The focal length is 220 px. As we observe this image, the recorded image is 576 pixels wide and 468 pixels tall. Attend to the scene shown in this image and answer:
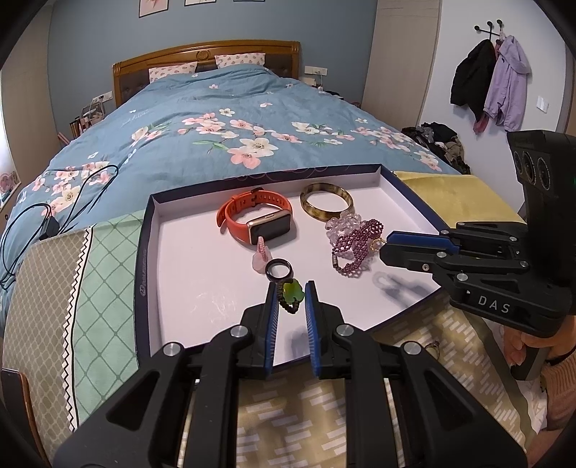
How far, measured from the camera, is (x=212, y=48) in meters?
1.38

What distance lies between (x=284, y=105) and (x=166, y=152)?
74.3cm

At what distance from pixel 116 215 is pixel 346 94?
2.60 metres

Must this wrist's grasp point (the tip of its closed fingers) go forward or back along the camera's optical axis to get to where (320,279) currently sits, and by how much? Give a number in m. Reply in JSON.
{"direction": "forward", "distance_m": 0.052}

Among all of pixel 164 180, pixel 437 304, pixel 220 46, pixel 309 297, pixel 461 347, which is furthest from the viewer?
pixel 220 46

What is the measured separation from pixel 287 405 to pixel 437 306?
0.16m

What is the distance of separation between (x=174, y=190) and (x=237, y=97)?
111.5 cm

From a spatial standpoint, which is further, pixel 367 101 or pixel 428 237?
pixel 367 101

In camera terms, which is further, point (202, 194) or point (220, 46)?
point (220, 46)

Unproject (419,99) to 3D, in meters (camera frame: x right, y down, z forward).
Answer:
(1.161, -1.190, 1.484)

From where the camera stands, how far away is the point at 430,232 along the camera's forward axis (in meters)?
0.23

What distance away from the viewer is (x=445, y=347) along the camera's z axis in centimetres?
13.7

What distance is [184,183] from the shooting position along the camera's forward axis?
0.38m

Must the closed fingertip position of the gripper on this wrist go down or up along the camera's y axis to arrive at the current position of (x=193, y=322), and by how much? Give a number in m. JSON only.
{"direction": "down", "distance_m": 0.032}

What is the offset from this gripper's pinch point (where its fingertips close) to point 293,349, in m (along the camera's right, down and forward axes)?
(0.002, 0.046, 0.008)

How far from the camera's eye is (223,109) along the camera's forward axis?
0.72 meters

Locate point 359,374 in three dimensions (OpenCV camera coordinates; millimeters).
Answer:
(22, 44, 57)

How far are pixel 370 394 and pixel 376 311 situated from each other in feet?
0.41

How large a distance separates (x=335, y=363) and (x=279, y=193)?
18.6 centimetres

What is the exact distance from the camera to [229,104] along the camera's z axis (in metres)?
0.84

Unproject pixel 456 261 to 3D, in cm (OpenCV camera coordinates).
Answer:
(10.1, 1.8, 10.6)

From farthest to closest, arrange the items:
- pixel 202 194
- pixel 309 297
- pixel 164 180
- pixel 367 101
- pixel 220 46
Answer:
pixel 367 101, pixel 220 46, pixel 164 180, pixel 202 194, pixel 309 297

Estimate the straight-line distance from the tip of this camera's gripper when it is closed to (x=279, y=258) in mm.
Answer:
59

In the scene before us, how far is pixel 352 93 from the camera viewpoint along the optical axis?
216.2 cm

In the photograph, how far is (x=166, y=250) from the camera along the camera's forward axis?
0.19 metres

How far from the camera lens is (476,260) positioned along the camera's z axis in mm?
99
